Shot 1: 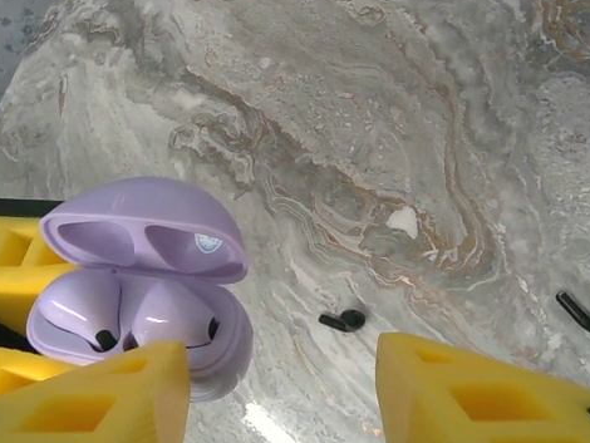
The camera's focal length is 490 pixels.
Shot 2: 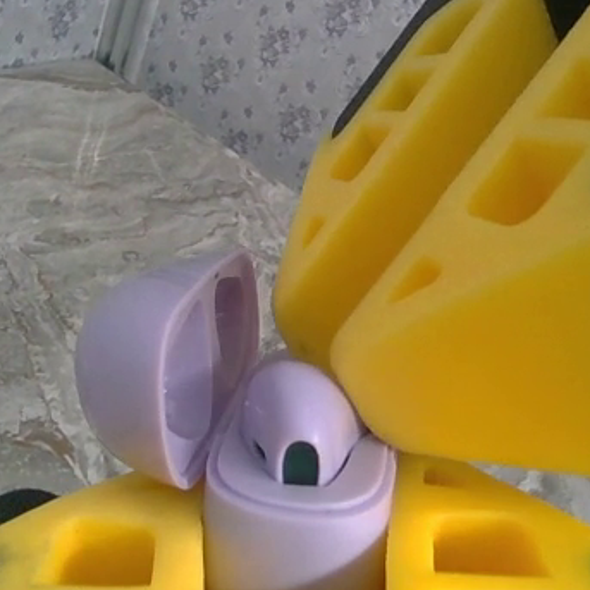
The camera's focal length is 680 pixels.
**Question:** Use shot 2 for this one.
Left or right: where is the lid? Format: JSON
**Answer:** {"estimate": "left"}

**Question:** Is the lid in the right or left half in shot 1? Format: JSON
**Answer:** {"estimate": "left"}

